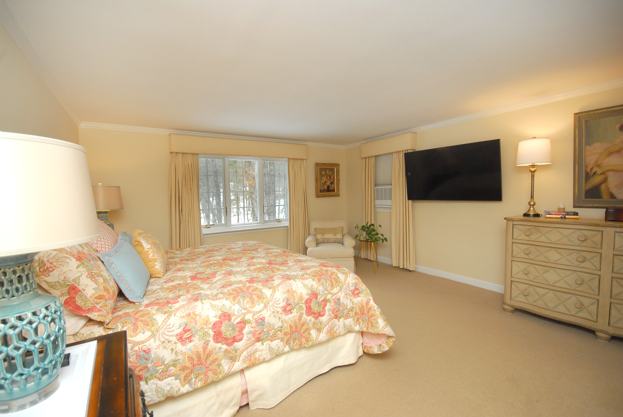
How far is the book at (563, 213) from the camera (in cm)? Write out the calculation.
Edges: (545, 212), (578, 213)
Real size: about 36.3 cm
Size in pixels = sqrt((578 - 545)^2 + (213 - 212)^2) = 33 px
Focal length: about 260 px
Distance = focal length * real size / size in pixels = 260 * 36.3 / 33 = 286.0 cm
